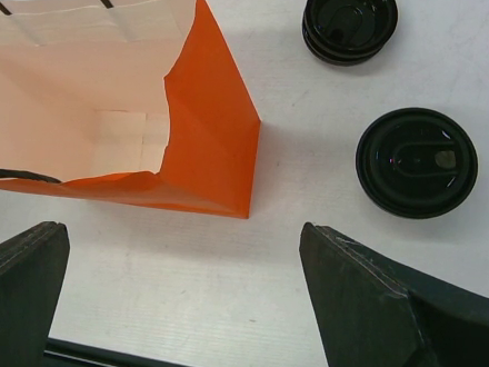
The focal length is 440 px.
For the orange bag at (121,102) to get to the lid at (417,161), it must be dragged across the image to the right.
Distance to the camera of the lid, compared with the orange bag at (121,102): closer.
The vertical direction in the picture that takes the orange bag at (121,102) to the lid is down.
